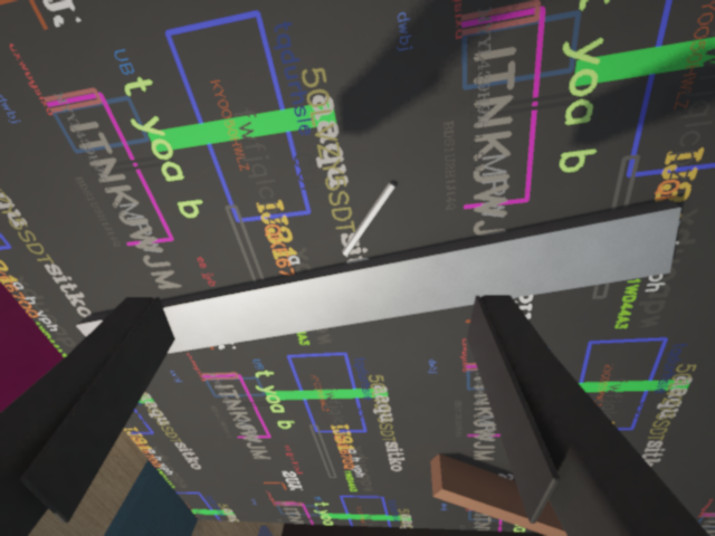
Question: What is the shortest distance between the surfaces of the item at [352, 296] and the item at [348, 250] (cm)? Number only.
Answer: 0.5

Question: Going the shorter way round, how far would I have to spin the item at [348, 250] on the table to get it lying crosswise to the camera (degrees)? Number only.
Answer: 59

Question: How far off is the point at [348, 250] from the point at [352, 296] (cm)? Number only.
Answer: 2.2

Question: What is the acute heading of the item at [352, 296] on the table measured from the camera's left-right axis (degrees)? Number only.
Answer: 17

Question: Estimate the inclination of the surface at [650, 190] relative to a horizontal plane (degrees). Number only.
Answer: 0

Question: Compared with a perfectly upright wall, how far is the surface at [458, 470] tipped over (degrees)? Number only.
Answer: 0

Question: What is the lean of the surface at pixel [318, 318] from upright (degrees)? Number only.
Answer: 90

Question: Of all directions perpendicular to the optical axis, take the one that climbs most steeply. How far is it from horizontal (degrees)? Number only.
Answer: 34

